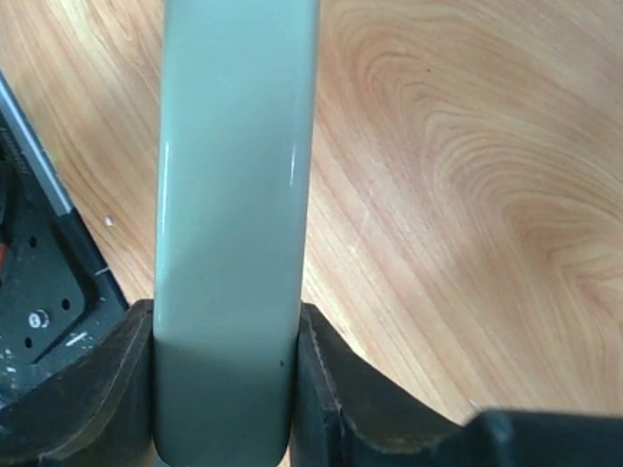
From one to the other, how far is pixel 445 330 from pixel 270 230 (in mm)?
135

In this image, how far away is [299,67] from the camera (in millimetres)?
108

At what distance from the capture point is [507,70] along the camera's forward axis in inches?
8.46

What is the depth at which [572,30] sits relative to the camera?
20.6cm

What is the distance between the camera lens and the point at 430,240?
0.229 meters

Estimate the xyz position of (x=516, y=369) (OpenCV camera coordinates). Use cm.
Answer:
(6.9, 4.6, 21.9)

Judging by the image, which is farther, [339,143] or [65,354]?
[65,354]

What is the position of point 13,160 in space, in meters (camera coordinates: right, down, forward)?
(-0.163, -0.040, 0.316)

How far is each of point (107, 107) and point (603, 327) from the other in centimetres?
23.1

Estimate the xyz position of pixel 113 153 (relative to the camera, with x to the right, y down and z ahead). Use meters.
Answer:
(-0.099, -0.040, 0.296)

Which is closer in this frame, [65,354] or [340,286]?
[340,286]

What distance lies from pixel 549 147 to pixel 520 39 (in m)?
0.037

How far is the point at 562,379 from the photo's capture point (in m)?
0.213

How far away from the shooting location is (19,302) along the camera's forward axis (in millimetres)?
321

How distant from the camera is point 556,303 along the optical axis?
21.3 cm

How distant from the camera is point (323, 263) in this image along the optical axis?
9.79 inches

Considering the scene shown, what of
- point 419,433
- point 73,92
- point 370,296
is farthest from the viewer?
point 73,92

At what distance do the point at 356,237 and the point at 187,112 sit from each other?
142 millimetres

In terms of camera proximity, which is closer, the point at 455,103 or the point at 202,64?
the point at 202,64

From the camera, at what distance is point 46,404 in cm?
8.1

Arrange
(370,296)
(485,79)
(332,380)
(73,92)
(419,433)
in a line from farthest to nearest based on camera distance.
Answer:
(73,92) > (370,296) > (485,79) > (332,380) > (419,433)

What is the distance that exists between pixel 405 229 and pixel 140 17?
0.160 meters

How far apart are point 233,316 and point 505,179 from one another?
5.32 inches
